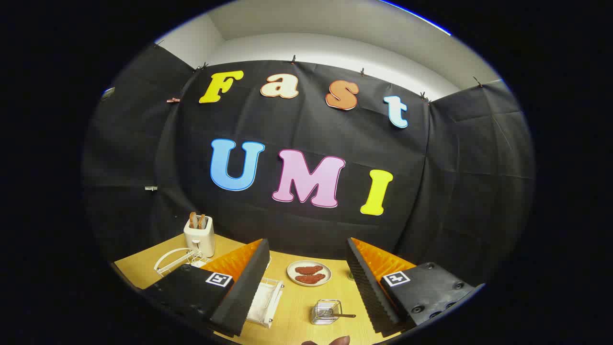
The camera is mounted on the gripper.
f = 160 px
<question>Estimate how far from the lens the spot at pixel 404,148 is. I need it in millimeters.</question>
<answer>Roughly 851 millimeters.</answer>
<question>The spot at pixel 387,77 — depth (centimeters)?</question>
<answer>Close to 81.8 centimeters.</answer>
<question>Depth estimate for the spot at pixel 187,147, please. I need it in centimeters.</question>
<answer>Somewhere near 76.2 centimeters.</answer>
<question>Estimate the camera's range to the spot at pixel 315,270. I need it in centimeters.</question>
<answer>Approximately 59.5 centimeters.</answer>
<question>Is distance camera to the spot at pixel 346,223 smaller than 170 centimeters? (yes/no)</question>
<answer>yes</answer>
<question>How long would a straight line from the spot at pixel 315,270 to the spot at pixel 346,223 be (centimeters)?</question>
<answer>Around 36.4 centimeters.</answer>
